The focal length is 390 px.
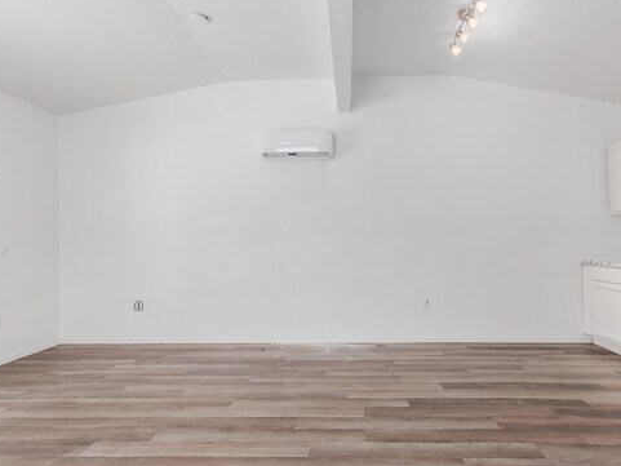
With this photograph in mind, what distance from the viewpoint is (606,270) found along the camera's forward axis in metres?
3.61

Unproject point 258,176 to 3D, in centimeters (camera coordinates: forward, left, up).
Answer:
(442, 56, 62)

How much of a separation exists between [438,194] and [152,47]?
3.06 metres

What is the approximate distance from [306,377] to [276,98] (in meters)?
2.94

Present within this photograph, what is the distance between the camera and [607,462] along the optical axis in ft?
6.02

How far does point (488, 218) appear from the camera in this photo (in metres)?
4.13

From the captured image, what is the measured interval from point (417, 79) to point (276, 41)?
162 cm

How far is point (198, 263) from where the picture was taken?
14.7ft

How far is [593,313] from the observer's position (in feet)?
12.5

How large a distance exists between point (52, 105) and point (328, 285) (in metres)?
3.48

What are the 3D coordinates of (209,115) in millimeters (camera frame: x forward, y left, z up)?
(4515, 1103, 1303)

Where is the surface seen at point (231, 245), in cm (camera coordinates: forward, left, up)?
(444, 85, -15)

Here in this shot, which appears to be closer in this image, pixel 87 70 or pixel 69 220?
pixel 87 70

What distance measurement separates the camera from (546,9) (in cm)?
277

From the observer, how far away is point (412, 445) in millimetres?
2081

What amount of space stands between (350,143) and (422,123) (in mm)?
822

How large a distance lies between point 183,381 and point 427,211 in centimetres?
286

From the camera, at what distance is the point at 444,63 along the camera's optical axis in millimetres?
3928

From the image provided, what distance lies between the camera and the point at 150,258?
4.52m
